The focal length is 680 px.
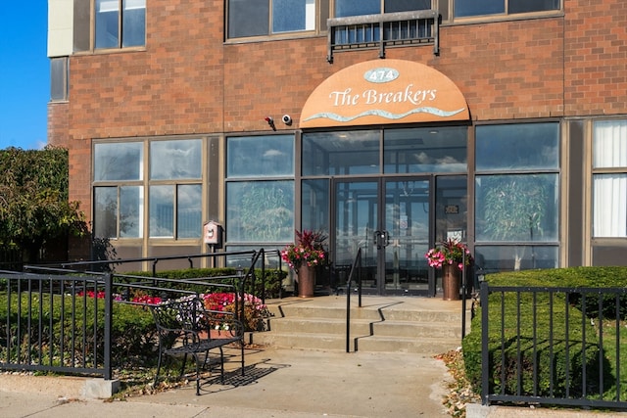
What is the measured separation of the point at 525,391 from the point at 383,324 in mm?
4116

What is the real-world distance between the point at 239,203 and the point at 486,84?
5355mm

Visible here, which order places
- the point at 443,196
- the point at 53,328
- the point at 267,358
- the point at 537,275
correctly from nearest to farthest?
1. the point at 53,328
2. the point at 267,358
3. the point at 537,275
4. the point at 443,196

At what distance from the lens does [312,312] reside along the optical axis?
10781 mm

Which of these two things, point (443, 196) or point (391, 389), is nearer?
point (391, 389)

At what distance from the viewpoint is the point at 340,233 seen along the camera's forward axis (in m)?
13.2

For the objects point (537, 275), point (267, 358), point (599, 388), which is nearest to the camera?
point (599, 388)

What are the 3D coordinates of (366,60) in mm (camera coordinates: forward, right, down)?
(13125, 1030, -2872)

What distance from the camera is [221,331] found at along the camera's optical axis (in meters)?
9.91

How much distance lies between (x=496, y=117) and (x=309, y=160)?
3.65 metres

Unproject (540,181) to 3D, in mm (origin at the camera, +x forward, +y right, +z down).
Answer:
(12312, 4103, -496)

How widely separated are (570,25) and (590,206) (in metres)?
3.24

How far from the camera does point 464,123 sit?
1265cm

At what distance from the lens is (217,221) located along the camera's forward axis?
13.9 m

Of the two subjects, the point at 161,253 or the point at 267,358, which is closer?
the point at 267,358

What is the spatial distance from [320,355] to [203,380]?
6.77ft

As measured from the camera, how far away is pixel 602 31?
1204 cm

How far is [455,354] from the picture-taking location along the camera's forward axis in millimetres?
9008

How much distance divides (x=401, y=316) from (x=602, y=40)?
6.17 m

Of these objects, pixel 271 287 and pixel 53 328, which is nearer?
pixel 53 328

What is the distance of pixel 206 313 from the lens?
849 cm

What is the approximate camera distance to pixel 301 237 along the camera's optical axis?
12.7m

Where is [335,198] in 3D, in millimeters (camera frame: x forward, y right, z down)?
(13203, 428, -209)
